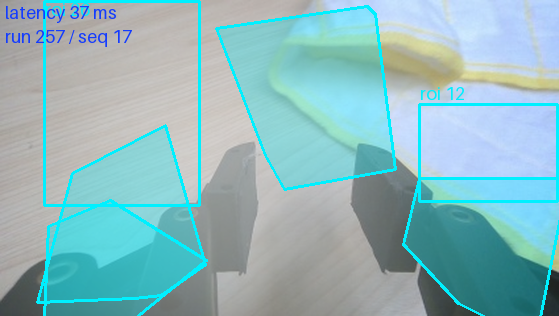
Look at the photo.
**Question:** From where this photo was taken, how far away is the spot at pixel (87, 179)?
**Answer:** 130 mm.

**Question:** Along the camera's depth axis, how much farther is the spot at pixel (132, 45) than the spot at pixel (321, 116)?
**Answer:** 33 mm.

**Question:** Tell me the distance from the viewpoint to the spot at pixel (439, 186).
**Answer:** 130 mm.

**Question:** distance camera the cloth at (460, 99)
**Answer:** 159 mm.

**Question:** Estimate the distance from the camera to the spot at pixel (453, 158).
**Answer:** 138 mm.

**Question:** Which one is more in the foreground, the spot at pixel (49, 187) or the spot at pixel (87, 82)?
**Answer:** The spot at pixel (49, 187).

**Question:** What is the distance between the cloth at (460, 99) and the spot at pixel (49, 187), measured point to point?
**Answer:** 213 mm.

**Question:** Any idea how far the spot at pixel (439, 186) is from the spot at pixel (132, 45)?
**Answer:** 194 mm.

